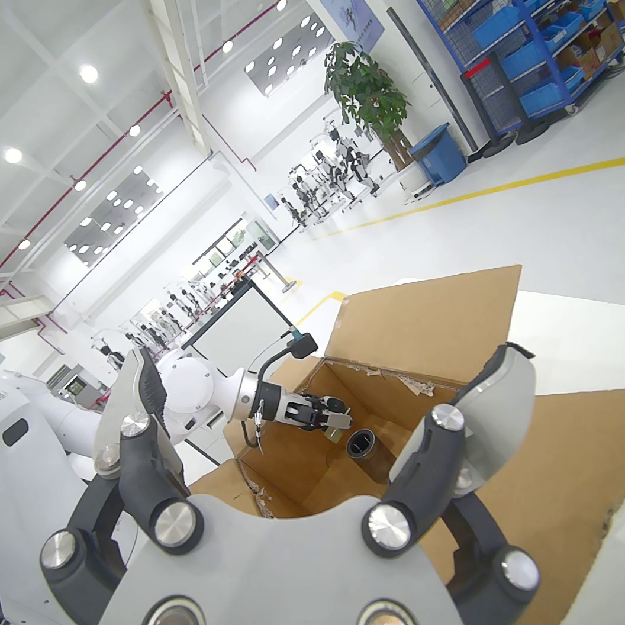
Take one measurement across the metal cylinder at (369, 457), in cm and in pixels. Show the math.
Physical span ≈ 4.9 cm
Edge pixels: (360, 467), (384, 444)
Span in the image = √((384 − 360)² + (467 − 444)²) = 33 px
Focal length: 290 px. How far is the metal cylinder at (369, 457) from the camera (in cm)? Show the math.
Distance from the camera = focal length × physical span / span in the image = 290 × 4.9 / 33 = 43.1 cm
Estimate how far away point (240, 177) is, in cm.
587.0
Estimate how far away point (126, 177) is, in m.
5.691
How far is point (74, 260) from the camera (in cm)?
594.9
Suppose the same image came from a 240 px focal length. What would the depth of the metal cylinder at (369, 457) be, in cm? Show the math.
Distance from the camera = focal length × physical span / span in the image = 240 × 4.9 / 33 = 35.6 cm
